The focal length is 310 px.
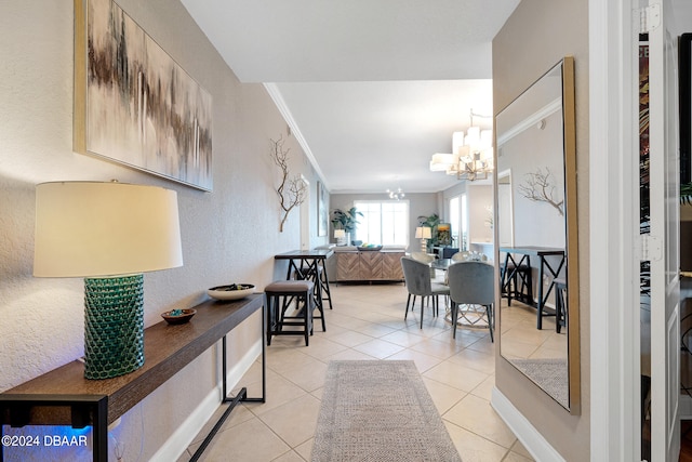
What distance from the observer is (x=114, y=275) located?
84cm

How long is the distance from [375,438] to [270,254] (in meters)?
2.26

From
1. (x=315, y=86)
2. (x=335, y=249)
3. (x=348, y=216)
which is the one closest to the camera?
(x=315, y=86)

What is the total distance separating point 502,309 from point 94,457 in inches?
79.5

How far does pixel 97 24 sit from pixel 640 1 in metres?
1.95

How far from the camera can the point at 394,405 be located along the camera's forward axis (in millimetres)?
2057

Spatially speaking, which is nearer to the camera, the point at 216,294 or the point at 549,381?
the point at 549,381

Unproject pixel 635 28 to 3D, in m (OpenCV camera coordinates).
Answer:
(1.04, -0.72, 1.11)

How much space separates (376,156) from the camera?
6.16m

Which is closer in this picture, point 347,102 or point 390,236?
point 347,102

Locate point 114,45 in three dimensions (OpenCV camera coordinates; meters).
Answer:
(-0.89, -0.71, 1.18)

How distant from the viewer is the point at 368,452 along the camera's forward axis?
1.61 m

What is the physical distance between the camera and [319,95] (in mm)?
3492

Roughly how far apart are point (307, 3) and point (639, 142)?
66.9 inches

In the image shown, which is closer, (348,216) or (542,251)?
(542,251)

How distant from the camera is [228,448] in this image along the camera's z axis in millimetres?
1658

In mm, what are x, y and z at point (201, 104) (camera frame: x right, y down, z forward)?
(-889, -779, 1903)

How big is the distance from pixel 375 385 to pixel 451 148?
14.6ft

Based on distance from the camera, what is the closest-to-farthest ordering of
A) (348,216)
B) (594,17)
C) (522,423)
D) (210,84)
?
1. (594,17)
2. (522,423)
3. (210,84)
4. (348,216)

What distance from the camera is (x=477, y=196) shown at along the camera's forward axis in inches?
324

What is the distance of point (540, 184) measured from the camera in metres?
1.54

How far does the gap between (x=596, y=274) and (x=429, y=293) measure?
105 inches

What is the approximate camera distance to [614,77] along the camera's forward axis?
111 centimetres
